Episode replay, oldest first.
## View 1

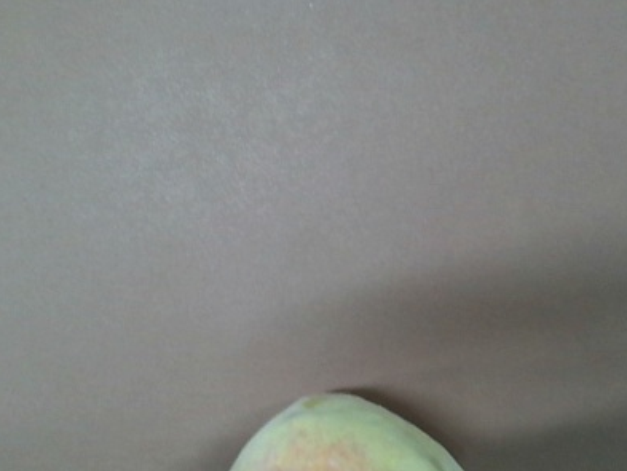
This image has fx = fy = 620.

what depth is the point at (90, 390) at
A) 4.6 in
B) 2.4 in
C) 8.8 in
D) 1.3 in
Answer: C
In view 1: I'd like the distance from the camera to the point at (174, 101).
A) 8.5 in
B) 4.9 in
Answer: A
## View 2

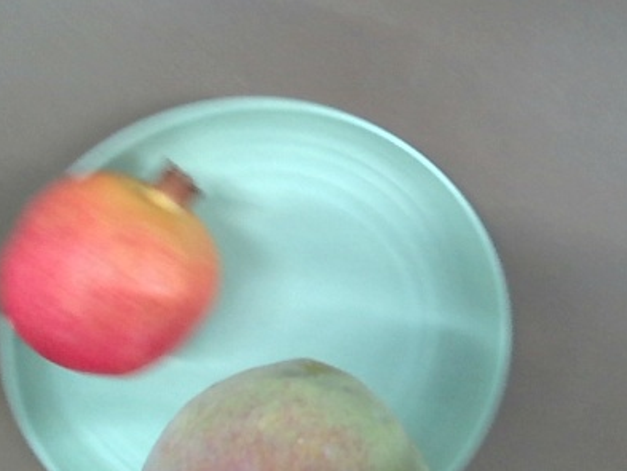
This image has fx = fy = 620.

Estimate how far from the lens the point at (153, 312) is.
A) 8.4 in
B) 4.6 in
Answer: A
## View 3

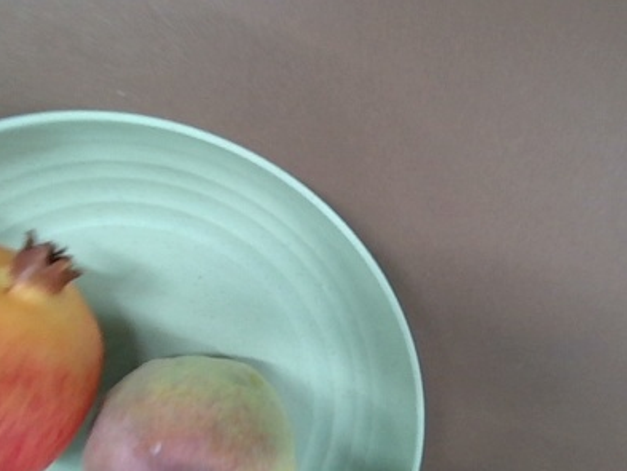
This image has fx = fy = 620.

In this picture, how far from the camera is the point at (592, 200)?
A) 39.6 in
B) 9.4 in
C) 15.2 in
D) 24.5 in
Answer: B
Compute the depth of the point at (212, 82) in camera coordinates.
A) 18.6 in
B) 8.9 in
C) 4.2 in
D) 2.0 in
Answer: B
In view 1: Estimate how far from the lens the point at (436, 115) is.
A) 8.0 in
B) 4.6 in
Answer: A
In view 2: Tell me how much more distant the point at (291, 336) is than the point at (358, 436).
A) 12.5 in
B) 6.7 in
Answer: B
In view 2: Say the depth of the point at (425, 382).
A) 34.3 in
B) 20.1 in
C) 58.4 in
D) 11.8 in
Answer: D
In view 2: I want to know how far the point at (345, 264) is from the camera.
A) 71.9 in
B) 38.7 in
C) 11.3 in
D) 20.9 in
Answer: C
